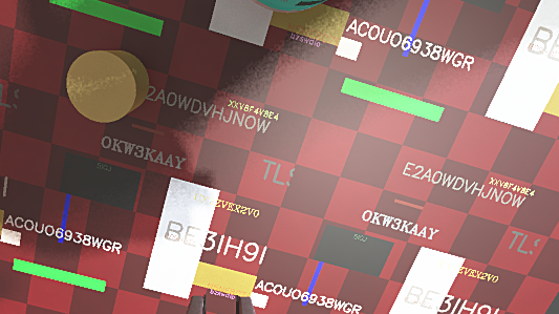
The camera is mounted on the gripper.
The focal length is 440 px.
Estimate how much forward motion is left before the fingertips draw level with the cylinder. -> 0.092m
Estimate how much forward motion is left before the fingertips draw level with pixel (533,297). -> 0.107m
Estimate how much forward motion is left before the fingertips draw level with pixel (420,215). -> 0.116m
